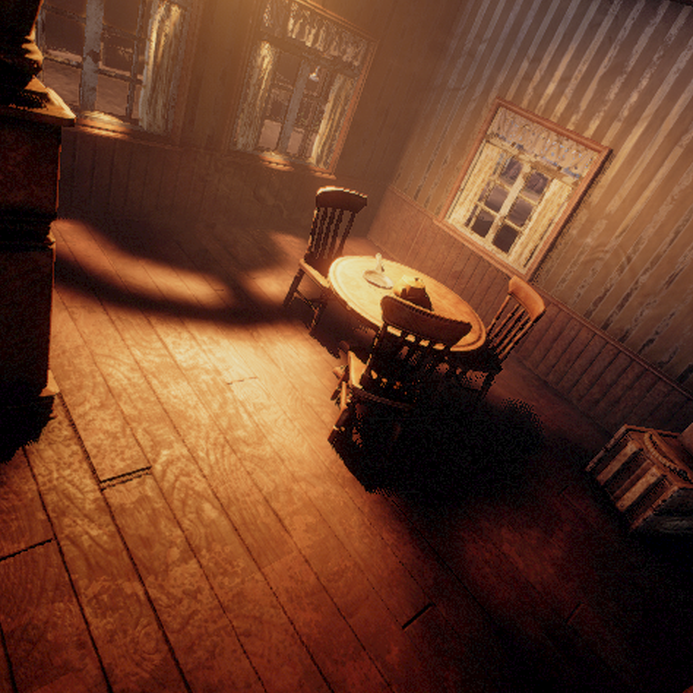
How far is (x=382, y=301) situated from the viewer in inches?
109

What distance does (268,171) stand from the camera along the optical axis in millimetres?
5551

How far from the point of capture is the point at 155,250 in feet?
15.3

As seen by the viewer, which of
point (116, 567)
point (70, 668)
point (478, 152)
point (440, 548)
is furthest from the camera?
point (478, 152)

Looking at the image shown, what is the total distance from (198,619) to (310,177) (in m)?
5.06

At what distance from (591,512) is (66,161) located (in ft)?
17.7

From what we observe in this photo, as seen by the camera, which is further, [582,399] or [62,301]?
[582,399]

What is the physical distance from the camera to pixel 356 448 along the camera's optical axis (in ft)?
11.1

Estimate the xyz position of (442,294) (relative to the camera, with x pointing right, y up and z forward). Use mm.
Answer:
(882, 473, 4183)

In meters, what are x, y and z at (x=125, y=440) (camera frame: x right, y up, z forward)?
(-1.24, -0.53, 2.77)

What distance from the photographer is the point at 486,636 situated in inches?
99.8

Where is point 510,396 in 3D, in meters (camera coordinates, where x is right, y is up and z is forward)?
(1.75, -0.53, 4.80)

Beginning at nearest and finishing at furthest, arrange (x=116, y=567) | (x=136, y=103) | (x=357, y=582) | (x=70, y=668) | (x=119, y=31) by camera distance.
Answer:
(x=70, y=668) → (x=116, y=567) → (x=357, y=582) → (x=119, y=31) → (x=136, y=103)

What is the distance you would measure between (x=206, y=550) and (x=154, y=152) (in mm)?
3858

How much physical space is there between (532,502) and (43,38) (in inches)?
205

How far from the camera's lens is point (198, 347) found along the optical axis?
3.70 m

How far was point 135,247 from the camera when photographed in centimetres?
457

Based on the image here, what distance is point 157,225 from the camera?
200 inches

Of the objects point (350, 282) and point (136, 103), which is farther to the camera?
point (136, 103)

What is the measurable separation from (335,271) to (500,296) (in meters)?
2.81

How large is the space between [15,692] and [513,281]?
396 cm

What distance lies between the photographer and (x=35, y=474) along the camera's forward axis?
2471mm

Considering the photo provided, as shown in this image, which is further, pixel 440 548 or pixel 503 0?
pixel 503 0
